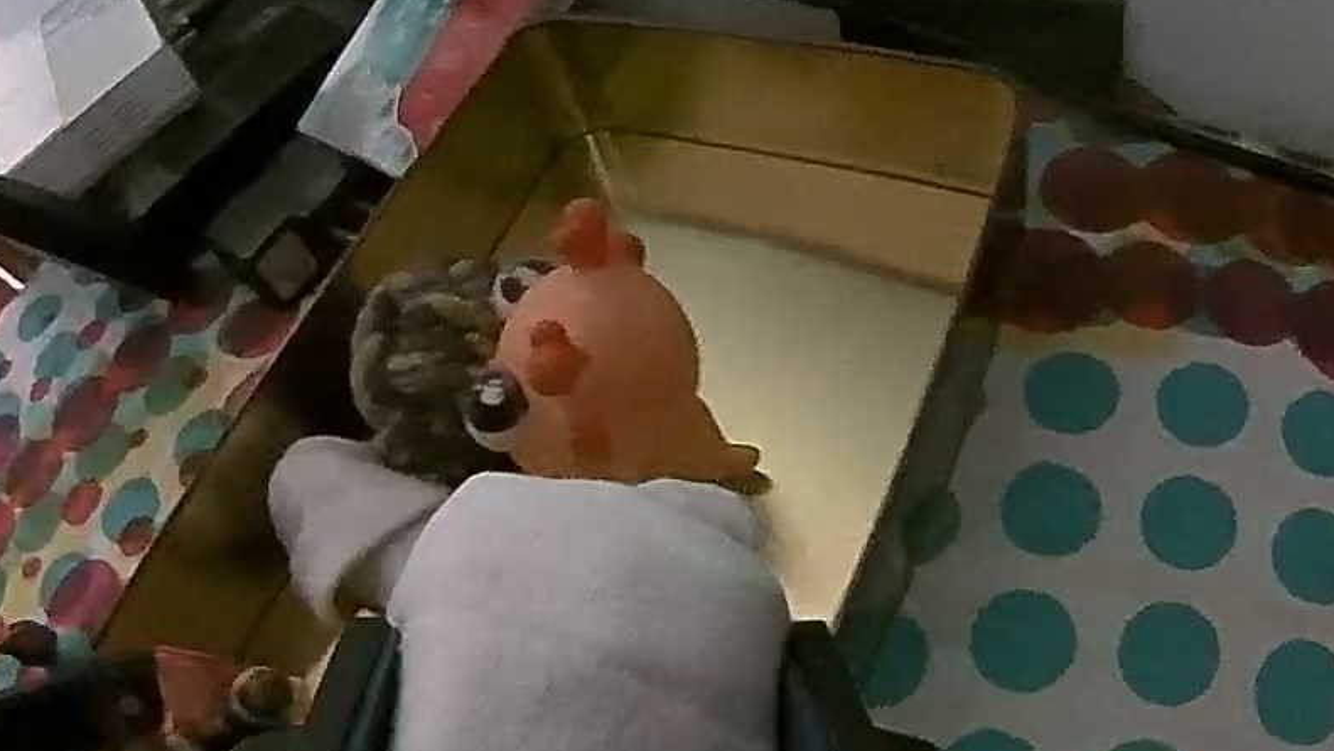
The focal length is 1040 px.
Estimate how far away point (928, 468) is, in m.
0.210
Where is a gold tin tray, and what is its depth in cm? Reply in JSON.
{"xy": [813, 193], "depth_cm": 29.4}
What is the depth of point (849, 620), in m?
0.181
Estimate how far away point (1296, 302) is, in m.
0.231
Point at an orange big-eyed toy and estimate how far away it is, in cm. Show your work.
Pixel: (587, 390)
Opposite edges: (480, 442), (693, 330)
Apparent span = √((693 − 480)² + (442 − 330)²) = 241 px
True span ≈ 4.9 cm
Depth = focal length × true span / apparent span = 1040 × 4.9 / 241 = 21.1 cm
